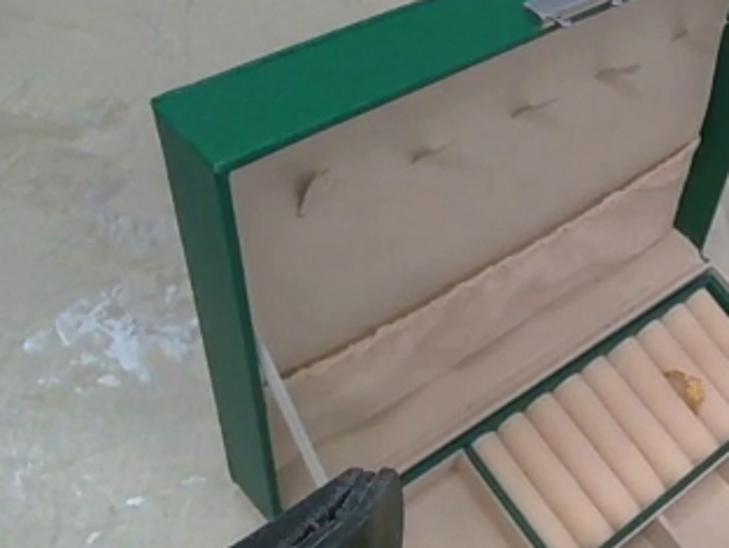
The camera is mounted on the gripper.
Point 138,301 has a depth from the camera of 46.4 cm.
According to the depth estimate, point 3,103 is 50.6 cm from the camera.
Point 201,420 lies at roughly 44.1 cm from the camera.
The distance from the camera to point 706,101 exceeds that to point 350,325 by 5.5 cm.
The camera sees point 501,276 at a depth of 37.0 cm.
